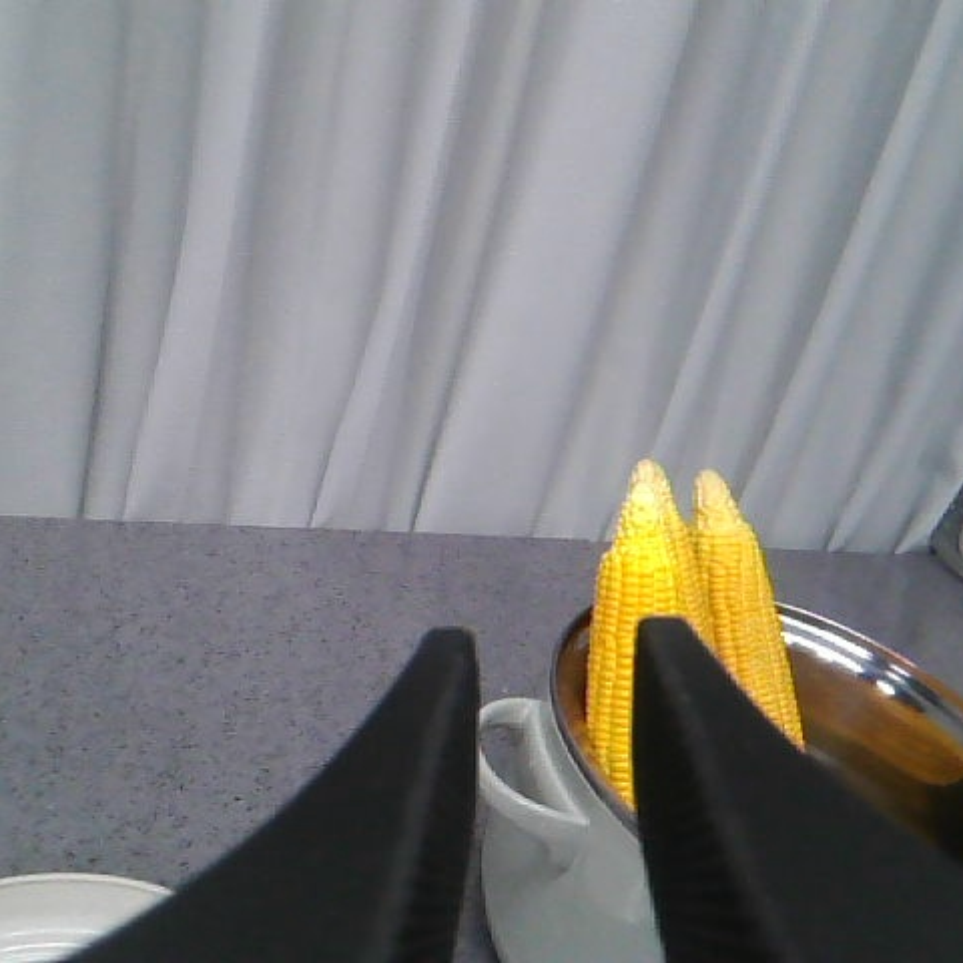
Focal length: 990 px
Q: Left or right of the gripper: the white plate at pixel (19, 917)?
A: Left.
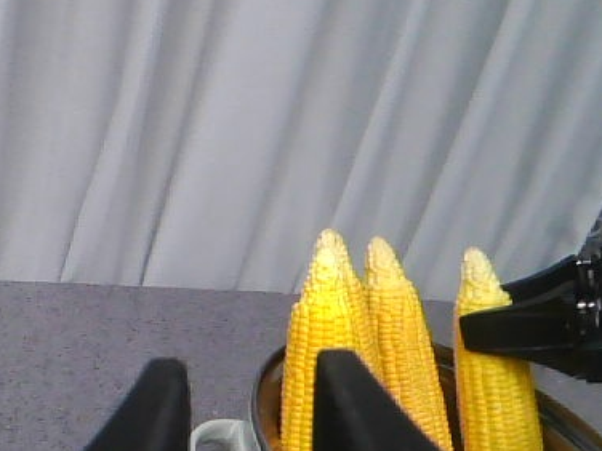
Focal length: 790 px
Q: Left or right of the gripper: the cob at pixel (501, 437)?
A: Right.
